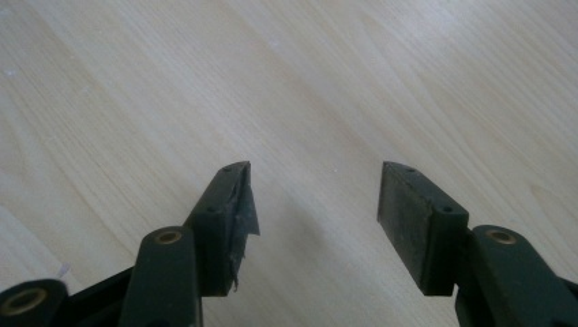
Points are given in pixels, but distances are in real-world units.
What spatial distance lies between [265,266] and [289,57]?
111mm

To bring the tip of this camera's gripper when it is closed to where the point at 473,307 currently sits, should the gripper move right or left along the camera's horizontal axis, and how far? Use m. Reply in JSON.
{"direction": "right", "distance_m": 0.032}

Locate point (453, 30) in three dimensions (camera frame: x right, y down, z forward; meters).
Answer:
(0.111, -0.089, 0.198)

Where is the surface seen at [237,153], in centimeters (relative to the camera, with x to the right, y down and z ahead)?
(-2.5, -0.5, 14.7)

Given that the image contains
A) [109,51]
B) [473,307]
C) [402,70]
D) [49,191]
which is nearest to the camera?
[473,307]

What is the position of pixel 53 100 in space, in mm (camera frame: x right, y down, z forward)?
(-108, -29, 135)

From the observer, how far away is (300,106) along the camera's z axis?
0.526 ft

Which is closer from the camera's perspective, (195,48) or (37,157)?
(37,157)

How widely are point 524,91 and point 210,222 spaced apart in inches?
8.95

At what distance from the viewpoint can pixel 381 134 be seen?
0.167 m

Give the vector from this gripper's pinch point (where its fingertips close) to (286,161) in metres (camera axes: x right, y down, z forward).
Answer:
(-0.010, -0.007, 0.039)

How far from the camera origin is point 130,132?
0.138 m

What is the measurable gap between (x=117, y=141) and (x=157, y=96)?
28 mm

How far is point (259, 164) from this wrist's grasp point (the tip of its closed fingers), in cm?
4.3

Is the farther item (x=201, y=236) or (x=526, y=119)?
(x=526, y=119)

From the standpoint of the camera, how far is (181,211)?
5.30 inches

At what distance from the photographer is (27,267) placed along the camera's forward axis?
118 millimetres

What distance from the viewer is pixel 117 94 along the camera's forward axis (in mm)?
141

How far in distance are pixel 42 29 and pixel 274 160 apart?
0.128 m

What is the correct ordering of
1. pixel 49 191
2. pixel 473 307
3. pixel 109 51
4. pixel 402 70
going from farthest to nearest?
pixel 402 70 > pixel 109 51 > pixel 49 191 > pixel 473 307

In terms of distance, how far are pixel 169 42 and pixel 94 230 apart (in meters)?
0.098

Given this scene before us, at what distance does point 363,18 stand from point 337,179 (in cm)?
10.6

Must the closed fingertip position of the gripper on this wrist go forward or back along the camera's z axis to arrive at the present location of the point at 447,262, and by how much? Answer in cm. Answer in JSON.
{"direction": "back", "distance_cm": 4.0}

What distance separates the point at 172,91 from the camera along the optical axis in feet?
0.483

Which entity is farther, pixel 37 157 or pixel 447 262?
pixel 37 157

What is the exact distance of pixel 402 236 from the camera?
0.283 ft

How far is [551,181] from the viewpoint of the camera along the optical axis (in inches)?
7.22
